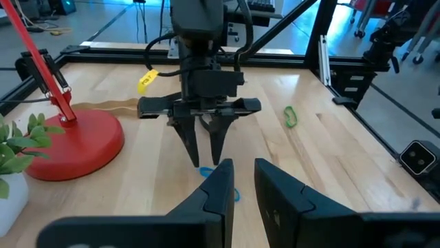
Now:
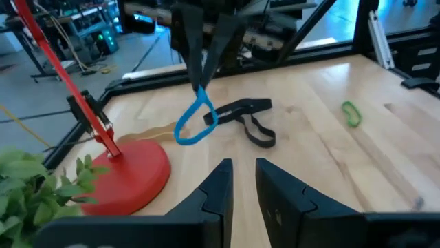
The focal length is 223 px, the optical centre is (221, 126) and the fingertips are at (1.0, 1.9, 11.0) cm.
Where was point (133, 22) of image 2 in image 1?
out of view
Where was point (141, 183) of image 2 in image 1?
[93, 150]
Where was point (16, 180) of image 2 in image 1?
out of view
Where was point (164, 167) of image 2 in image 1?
[118, 138]
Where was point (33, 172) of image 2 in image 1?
out of view
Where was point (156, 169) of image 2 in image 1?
[110, 139]
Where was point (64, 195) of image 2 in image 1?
[16, 145]
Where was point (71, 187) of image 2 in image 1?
[24, 139]
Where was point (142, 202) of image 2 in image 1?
[92, 168]
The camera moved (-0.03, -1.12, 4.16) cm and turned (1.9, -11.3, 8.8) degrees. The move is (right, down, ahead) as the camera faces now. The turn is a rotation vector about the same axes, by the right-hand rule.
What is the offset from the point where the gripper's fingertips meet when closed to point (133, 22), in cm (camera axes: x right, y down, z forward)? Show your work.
In image 1: out of view, so can't triangulate
Depth ≈ 24.0 cm
Right of the camera ≈ -9.6 cm
Down from the camera ≈ -11.3 cm
From the fingertips = (right, down, depth) - fingertips = (-9.6, -11.3, 24.0) - (1.0, 1.9, 11.0) = (-10.6, -13.2, 13.0) cm
If I closed now, would that point be between the fingertips? no
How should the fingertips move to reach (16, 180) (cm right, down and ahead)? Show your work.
In image 1: out of view, so can't triangulate
Depth ≈ 18.4 cm
Right of the camera ≈ -17.2 cm
Down from the camera ≈ 4.5 cm
From the fingertips = (right, down, depth) - fingertips = (-17.2, 4.5, 18.4) - (1.0, 1.9, 11.0) = (-18.2, 2.6, 7.4) cm
If I closed now, would that point be between the fingertips? no
